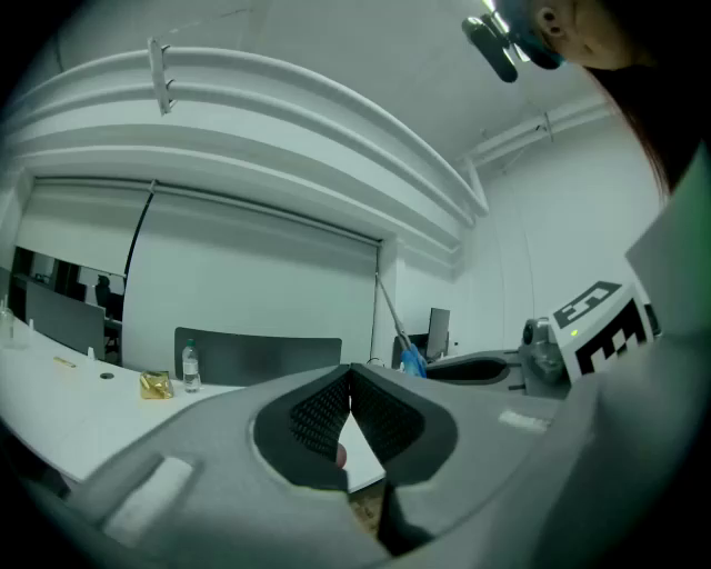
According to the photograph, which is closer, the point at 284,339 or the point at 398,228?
the point at 284,339

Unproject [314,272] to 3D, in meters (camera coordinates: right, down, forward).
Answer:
(-0.265, -0.070, 1.156)

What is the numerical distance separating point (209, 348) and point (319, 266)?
2.710 feet

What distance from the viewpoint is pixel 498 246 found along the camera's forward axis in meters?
1.561

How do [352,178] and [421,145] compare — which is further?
[352,178]

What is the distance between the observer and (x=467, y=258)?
71.70 inches

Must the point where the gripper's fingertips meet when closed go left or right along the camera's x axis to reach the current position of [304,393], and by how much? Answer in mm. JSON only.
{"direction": "left", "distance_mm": 30}

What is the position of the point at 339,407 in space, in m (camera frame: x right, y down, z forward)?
(-0.008, 0.078, 0.090)

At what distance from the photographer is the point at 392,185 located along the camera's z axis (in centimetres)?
125.3

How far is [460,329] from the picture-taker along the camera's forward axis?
1725 mm

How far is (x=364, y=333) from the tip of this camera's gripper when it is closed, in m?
1.265

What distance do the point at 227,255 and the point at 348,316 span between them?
92.1 cm

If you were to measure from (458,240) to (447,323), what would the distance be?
111.2cm

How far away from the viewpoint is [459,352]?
166.9 cm

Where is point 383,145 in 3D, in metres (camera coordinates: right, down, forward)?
(0.281, -1.250, 1.254)

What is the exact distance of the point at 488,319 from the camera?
1528 mm

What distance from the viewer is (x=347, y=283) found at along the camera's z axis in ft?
4.216

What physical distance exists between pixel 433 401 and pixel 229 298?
1.092m

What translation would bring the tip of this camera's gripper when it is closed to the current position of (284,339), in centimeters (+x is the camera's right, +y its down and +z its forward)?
(-33.3, 21.9, 64.1)

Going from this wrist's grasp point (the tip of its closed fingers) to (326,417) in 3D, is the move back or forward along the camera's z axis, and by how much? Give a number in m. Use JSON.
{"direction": "back", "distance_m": 0.034}

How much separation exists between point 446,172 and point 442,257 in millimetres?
1097

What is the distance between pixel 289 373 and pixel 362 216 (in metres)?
1.108

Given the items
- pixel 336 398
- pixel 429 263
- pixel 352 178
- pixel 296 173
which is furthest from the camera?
pixel 429 263

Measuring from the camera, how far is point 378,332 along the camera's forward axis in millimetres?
1313

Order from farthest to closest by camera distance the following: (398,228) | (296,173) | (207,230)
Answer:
(398,228) → (296,173) → (207,230)

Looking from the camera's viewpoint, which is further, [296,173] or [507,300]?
[507,300]

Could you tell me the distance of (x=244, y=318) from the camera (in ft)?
2.900
